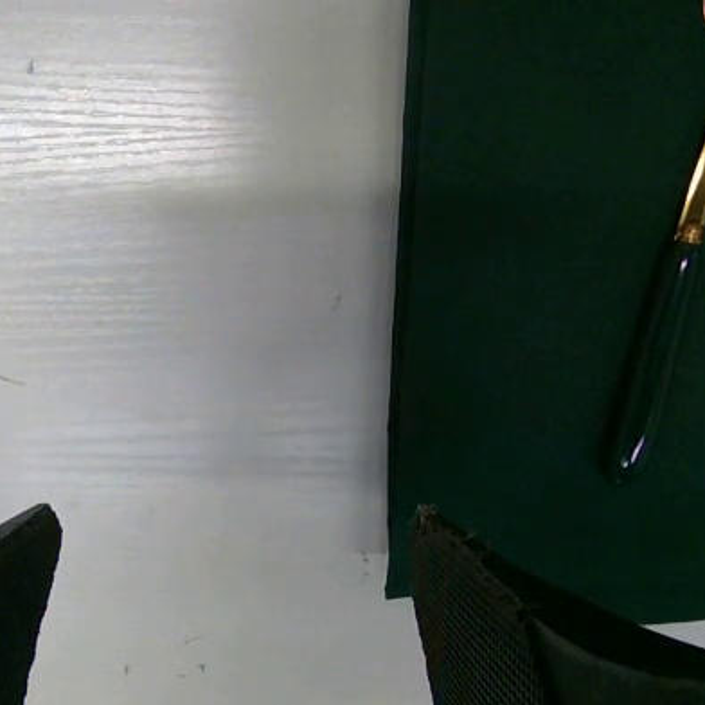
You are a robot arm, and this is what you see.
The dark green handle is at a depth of 22.9 cm.
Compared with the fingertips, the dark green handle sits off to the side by 13.2 cm to the right.
